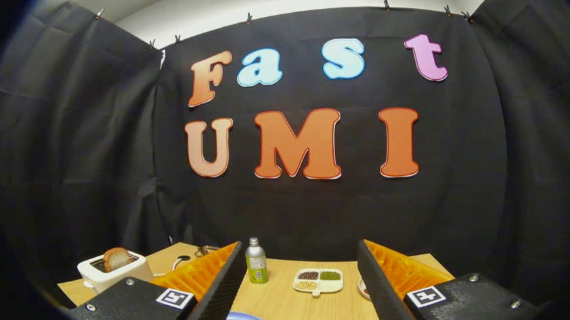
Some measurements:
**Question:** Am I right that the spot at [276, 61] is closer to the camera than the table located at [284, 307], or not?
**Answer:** No

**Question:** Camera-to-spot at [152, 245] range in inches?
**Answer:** Roughly 43.2 inches

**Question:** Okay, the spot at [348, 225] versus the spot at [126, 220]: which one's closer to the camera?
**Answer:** The spot at [348, 225]

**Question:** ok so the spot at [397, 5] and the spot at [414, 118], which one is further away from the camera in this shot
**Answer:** The spot at [397, 5]

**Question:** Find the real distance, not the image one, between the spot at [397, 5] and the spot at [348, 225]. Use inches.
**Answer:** Roughly 59.6 inches

